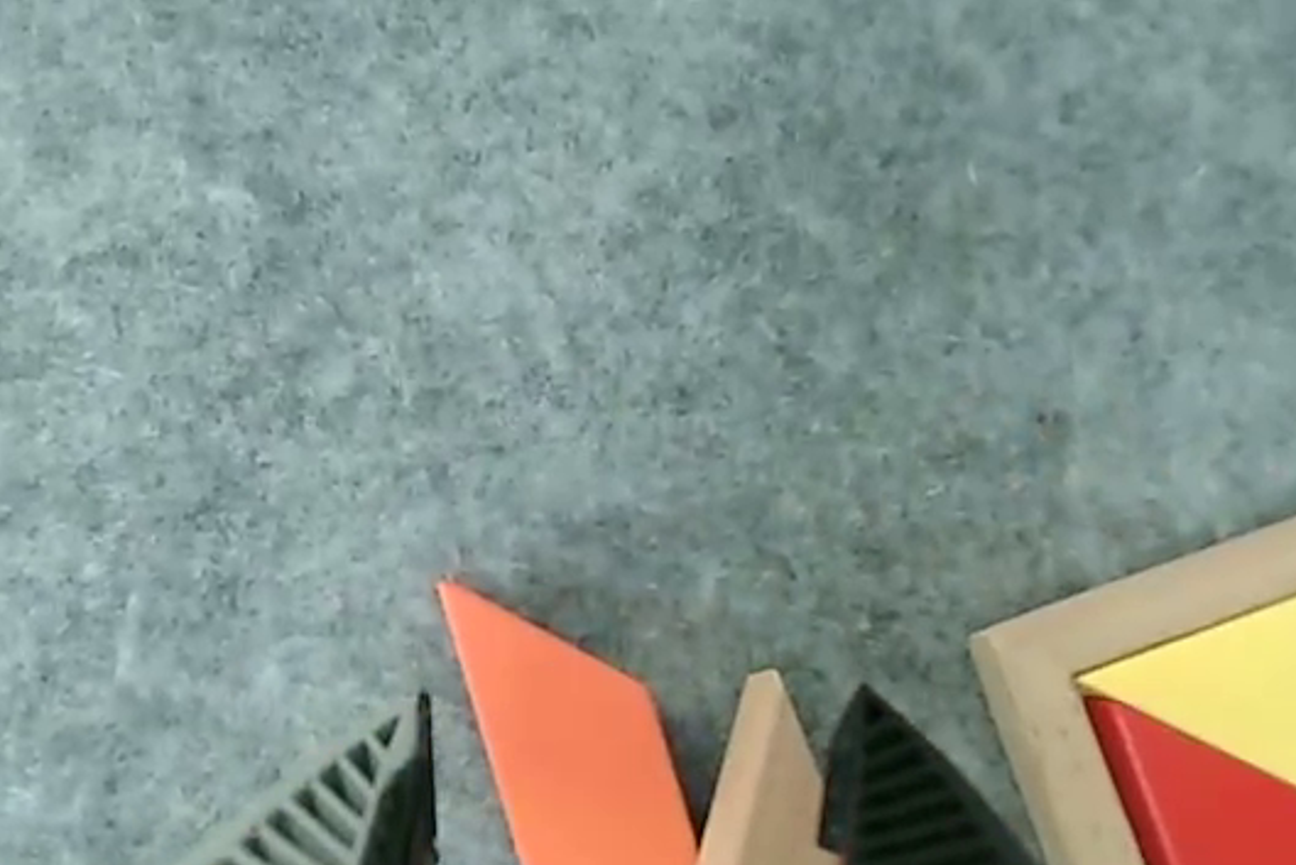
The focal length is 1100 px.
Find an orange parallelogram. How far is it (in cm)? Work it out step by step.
Location: (572, 729)
Opposite edges: (498, 791), (664, 741)
Size in pixels = √((664 − 498)² + (791 − 741)²) = 173 px
True size ≈ 2.5 cm
Depth = focal length × true size / size in pixels = 1100 × 2.5 / 173 = 15.9 cm
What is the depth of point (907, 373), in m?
0.18
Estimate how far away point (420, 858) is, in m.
0.12
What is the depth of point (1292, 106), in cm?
18.2
